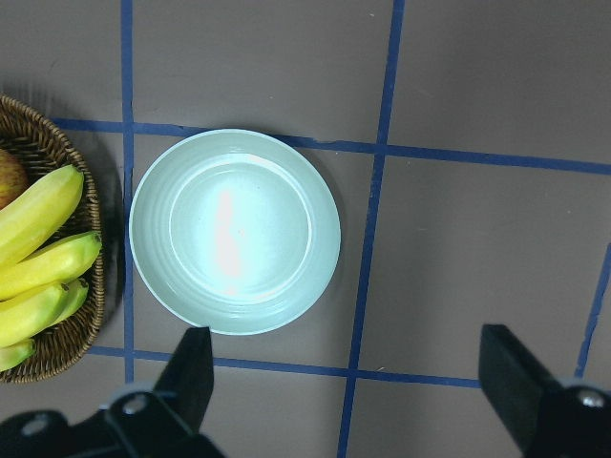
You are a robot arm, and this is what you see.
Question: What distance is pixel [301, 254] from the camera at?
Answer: approx. 43.7 centimeters

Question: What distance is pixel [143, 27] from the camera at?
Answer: approx. 39.8 centimeters

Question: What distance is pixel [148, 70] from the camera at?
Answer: approx. 40.7 centimeters

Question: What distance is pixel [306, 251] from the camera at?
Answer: approx. 43.4 centimeters

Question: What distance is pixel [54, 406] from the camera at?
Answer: approx. 49.4 centimeters

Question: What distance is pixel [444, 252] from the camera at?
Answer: approx. 44.3 centimeters

